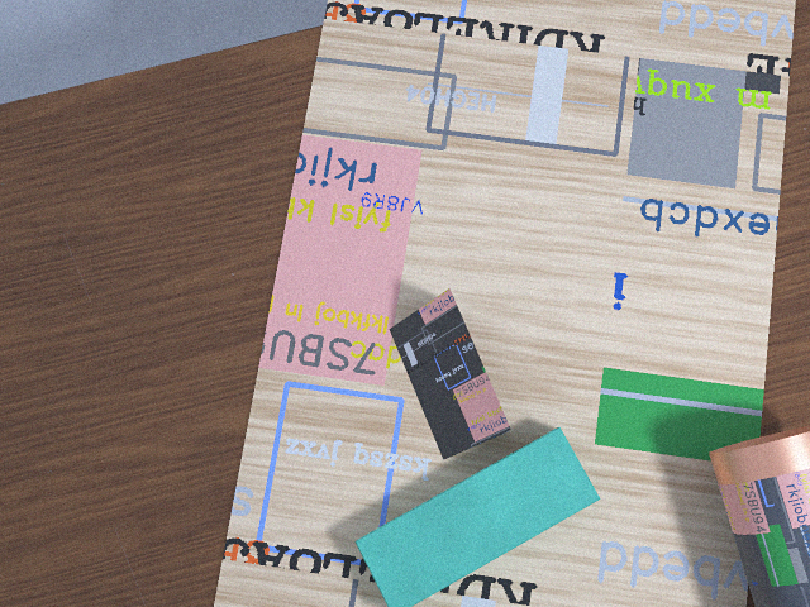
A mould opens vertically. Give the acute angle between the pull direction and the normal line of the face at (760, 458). roughly 31°
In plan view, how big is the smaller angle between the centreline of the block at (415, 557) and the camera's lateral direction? roughly 28°
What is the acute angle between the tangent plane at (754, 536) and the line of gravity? roughly 31°
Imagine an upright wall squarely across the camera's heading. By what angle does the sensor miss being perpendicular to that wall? roughly 12°
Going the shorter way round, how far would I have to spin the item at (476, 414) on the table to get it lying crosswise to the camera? roughly 68°
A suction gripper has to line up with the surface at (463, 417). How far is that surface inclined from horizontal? roughly 46°
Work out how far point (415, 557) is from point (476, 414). roughly 2.9 inches
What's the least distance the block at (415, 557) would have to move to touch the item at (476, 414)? roughly 0.4 inches
